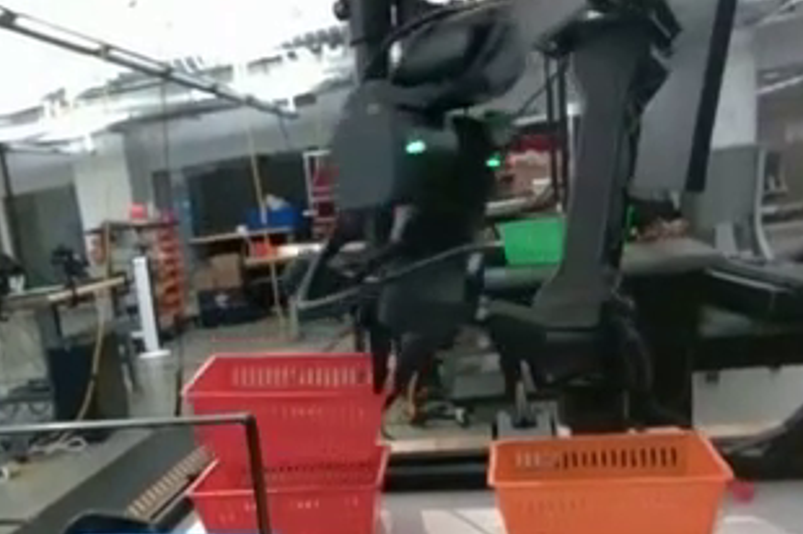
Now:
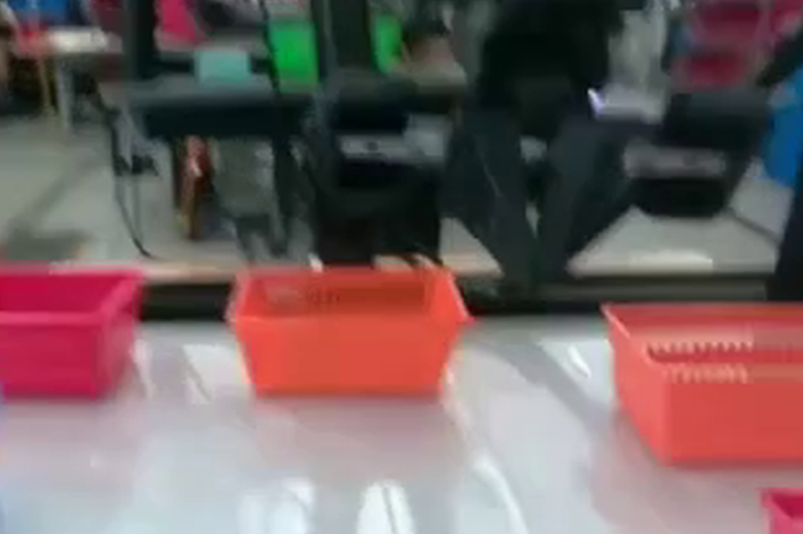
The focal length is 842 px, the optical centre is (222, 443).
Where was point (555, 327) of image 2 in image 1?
out of view
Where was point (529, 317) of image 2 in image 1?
[801, 482]
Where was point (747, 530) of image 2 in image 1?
out of view
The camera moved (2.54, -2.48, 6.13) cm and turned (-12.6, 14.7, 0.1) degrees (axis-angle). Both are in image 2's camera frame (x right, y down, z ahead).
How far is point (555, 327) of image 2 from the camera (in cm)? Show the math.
In image 1: out of view, so can't triangulate
Depth: about 65.6 cm
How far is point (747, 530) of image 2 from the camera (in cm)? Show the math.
In image 1: out of view, so can't triangulate
Depth: about 41.6 cm
